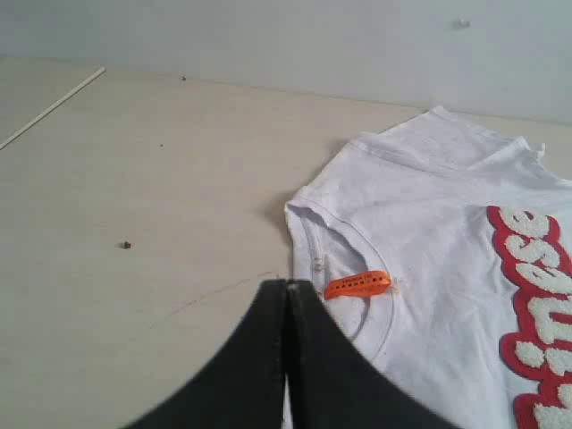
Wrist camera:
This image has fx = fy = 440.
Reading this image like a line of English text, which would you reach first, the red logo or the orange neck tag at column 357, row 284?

the orange neck tag

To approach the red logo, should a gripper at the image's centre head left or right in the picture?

right

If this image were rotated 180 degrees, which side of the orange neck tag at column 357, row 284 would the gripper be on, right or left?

right

